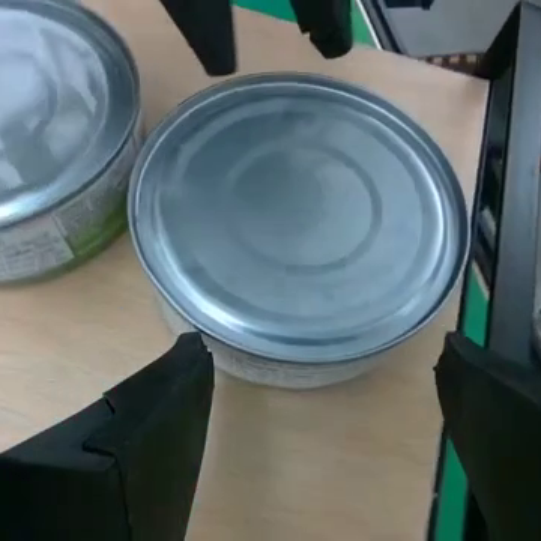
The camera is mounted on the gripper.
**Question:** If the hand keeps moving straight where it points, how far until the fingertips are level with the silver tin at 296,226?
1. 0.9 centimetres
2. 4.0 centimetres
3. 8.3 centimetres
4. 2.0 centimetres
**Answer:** 4

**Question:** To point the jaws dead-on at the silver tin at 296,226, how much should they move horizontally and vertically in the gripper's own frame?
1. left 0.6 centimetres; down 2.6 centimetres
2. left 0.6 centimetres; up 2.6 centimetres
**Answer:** 2

